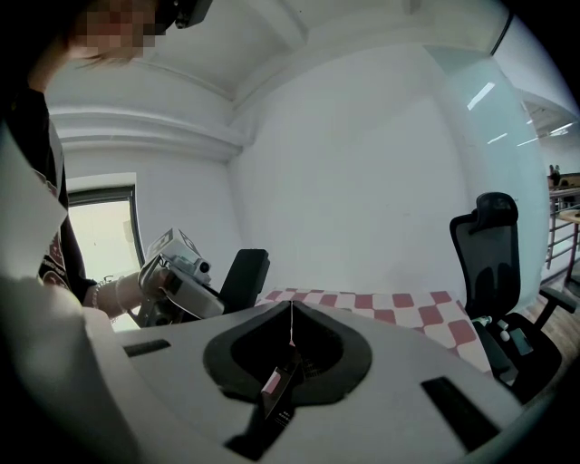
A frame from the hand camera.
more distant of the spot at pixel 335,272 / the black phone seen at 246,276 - the spot at pixel 335,272
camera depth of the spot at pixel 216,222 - 144 cm
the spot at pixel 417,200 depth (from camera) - 71 cm
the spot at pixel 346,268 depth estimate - 107 cm
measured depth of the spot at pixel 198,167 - 128 cm
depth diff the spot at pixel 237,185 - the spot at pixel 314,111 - 64 cm
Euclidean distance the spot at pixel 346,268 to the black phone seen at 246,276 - 107 cm
